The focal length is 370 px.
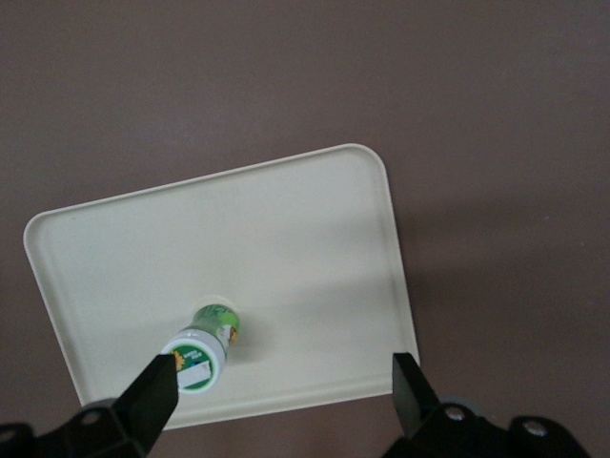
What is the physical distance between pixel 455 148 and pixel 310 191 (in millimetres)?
147

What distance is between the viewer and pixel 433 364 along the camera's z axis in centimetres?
39.6

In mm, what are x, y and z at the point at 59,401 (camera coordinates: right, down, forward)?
(-289, 199, 421)

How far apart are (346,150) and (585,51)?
0.236m

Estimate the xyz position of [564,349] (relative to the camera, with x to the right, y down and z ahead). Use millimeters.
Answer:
(272, 128, 388)

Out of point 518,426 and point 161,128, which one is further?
point 161,128

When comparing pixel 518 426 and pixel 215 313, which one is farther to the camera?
pixel 215 313

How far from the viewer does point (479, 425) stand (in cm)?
9.2

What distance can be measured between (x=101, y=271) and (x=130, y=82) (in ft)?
0.647

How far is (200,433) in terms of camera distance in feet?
1.388

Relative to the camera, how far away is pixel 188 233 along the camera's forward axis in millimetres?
379

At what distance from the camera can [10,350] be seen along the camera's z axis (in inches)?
16.20

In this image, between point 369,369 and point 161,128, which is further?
point 369,369

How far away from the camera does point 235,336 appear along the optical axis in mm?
387

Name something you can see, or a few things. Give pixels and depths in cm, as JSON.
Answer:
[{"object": "bottle", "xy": [202, 346], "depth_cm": 31.9}]

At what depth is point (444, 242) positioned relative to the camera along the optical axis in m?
0.372

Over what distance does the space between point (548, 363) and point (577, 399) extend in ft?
0.179

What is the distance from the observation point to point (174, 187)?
37.2cm
